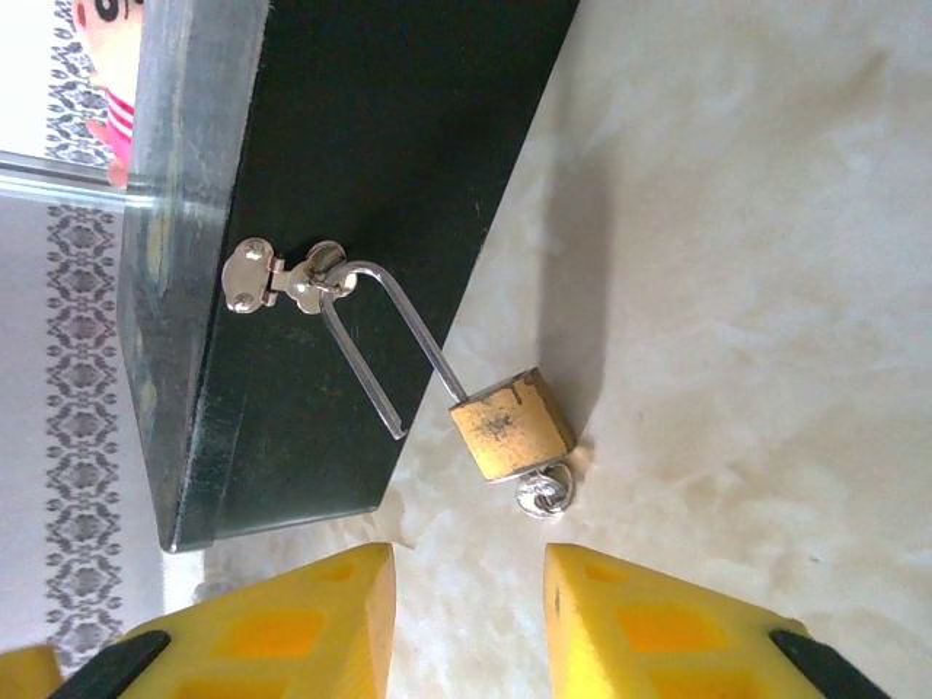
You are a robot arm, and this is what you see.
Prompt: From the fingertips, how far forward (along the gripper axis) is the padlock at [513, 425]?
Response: roughly 2.7 inches

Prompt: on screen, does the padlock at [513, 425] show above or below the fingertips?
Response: above

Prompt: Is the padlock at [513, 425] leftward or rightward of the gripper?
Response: right

